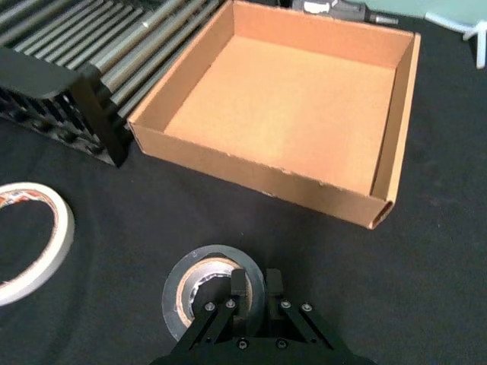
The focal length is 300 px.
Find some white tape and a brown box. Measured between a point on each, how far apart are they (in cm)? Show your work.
White tape: at (14, 289), depth ≈ 19.5 cm
Brown box: at (283, 103), depth ≈ 29.3 cm
Difference in the image plane ≈ 24.1 cm
Depth difference = 29.3 - 19.5 = 9.8 cm
Total distance = √(difference in the image plane² + depth difference²) = √(24.1² + 9.8²) = 26.0 cm
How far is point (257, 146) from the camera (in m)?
0.265
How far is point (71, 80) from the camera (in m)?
0.185
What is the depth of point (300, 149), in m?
0.262
